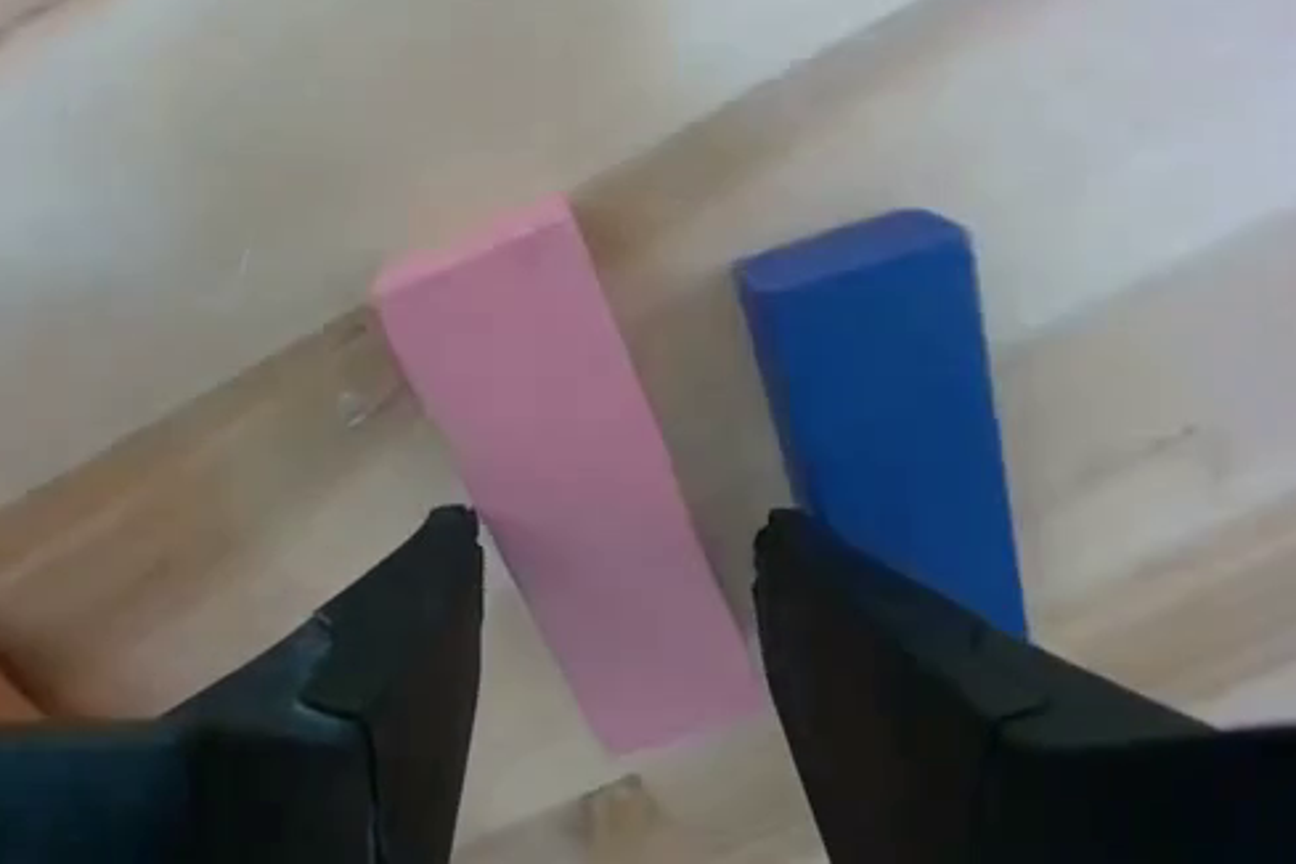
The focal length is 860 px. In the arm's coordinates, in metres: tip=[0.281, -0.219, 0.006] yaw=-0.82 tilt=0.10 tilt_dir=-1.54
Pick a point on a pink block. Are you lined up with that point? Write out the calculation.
Pink block: at (549, 451)
Where the gripper would land: (619, 536)
Offset right in the image ≈ -0.009 m
Offset up in the image ≈ 0.012 m
Image right, in the arm's axes = (cos(yaw), sin(yaw)) = (cos(-0.82), sin(-0.82)) = (0.682, -0.731)
Image up, in the arm's axes = (-sin(yaw), cos(yaw)) = (0.731, 0.682)
Move = offset right × image right + offset up × image up = -0.009 × (0.682, -0.731) + 0.012 × (0.731, 0.682) = (0.003, 0.015) m
Target = tip + move = (0.281, -0.219) + (0.003, 0.015) = (0.284, -0.204) m
Length of the move = √(0.003² + 0.015²) = 0.015 m
Lined up (within 0.02 m)? 0.015 < 0.02, so yes
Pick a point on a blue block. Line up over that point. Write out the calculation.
Blue block: at (881, 414)
Where the gripper would land: (619, 536)
Offset right in the image ≈ 0.031 m
Offset up in the image ≈ 0.018 m
Image right, in the arm's axes = (cos(yaw), sin(yaw)) = (cos(-0.82), sin(-0.82)) = (0.682, -0.731)
Image up, in the arm's axes = (-sin(yaw), cos(yaw)) = (0.731, 0.682)
Move = offset right × image right + offset up × image up = 0.031 × (0.682, -0.731) + 0.018 × (0.731, 0.682) = (0.034, -0.010) m
Target = tip + move = (0.281, -0.219) + (0.034, -0.010) = (0.315, -0.229) m
Length of the move = √(0.034² + (-0.010)²) = 0.035 m
Lined up to begin with (within 0.02 m)? 0.035 ≥ 0.02, so no
